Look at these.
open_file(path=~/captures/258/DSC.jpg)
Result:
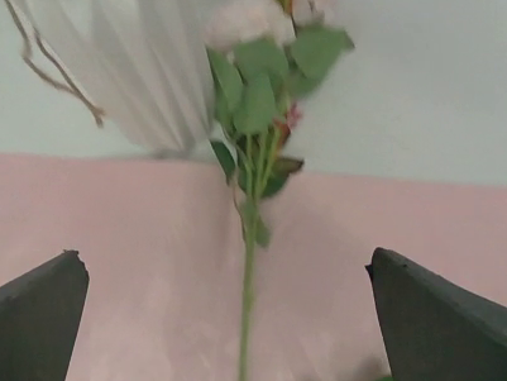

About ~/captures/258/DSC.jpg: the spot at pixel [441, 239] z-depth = 37.6 cm
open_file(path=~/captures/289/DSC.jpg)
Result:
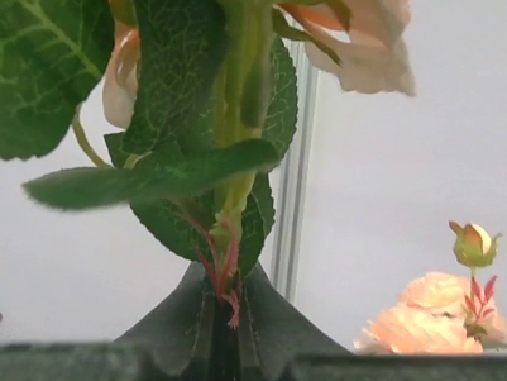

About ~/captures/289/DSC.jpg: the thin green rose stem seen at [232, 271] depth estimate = 10.8 cm
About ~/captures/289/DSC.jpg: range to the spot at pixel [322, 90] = 70.7 cm
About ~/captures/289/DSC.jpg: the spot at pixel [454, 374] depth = 3.3 cm
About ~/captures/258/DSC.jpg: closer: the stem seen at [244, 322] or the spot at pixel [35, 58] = The stem seen at [244, 322]
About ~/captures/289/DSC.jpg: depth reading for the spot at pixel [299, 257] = 72.9 cm
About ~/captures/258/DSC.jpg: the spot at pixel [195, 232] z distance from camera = 38.4 cm
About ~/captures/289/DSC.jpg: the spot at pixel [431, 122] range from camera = 58.9 cm
